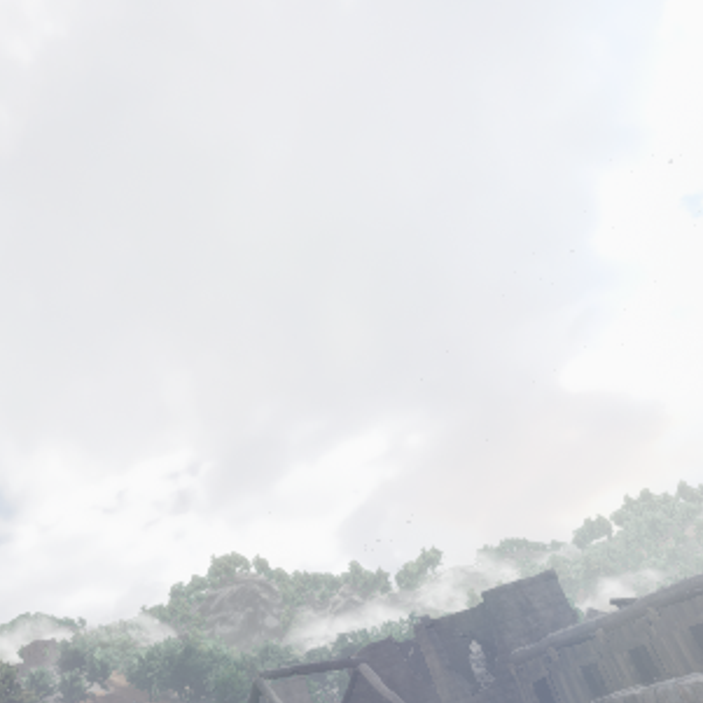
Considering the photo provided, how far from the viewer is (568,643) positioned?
2550 centimetres

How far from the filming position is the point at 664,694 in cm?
1610

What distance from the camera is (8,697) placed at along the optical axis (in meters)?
63.3

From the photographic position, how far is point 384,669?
4753 centimetres

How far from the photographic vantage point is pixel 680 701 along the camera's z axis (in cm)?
1548

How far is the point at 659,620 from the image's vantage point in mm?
22816

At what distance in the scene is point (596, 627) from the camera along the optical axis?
24.6m

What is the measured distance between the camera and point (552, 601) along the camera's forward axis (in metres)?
38.8
